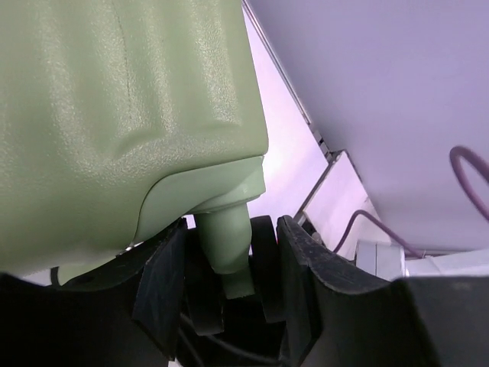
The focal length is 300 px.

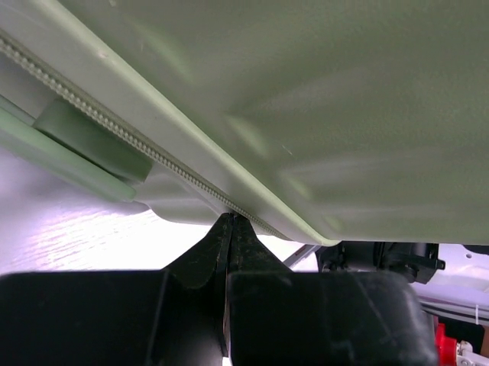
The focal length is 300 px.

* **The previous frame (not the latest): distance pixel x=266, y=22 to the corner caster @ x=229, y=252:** 0.533 m
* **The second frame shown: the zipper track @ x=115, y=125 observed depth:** 0.090 m
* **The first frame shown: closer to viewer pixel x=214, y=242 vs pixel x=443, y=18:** pixel x=214, y=242
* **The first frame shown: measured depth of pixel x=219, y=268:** 0.127 m
